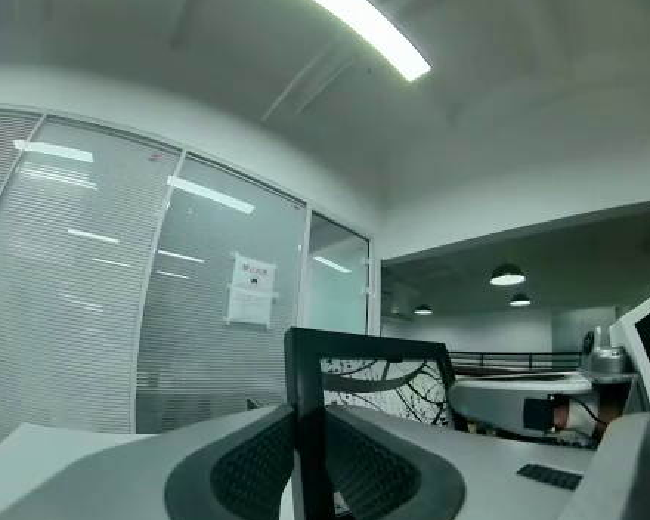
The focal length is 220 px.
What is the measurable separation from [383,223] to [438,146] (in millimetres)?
1198

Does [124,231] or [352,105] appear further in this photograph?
[352,105]

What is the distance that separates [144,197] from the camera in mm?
1199

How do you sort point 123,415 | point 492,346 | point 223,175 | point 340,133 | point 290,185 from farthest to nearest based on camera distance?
point 492,346
point 340,133
point 290,185
point 223,175
point 123,415

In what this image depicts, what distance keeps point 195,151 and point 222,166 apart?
0.232 meters

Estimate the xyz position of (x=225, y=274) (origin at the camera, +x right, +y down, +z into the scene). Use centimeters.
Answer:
(-69.3, 8.4, 146.8)

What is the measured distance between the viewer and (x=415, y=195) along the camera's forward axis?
270.0 cm

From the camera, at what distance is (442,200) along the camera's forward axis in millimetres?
2414

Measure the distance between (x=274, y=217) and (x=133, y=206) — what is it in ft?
3.444

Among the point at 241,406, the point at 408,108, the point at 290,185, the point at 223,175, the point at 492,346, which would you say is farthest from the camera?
the point at 492,346

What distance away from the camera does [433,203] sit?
2.491 m

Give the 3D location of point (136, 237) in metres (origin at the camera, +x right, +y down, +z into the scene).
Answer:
(-1.143, -0.186, 1.123)

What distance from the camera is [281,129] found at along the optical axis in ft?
7.057

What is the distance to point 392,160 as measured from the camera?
3.119 metres

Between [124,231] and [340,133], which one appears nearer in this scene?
[124,231]

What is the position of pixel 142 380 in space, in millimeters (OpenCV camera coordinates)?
(-1071, 669, 937)

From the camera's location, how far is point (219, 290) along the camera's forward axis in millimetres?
1410

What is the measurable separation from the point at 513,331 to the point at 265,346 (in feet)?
20.509

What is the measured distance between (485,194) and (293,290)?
2.126 metres

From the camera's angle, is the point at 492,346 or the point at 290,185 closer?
the point at 290,185

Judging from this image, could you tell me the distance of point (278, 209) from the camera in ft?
6.282

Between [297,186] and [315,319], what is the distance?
128.4 cm

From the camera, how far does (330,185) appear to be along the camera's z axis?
2458 mm
